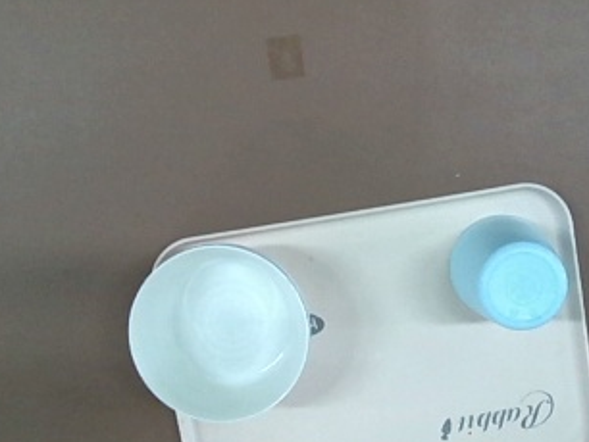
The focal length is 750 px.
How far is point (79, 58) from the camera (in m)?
0.53
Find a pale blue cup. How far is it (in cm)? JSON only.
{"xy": [507, 271], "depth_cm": 45.5}
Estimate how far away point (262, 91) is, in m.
0.53
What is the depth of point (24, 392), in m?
0.55
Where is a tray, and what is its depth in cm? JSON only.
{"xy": [422, 400], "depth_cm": 55.5}
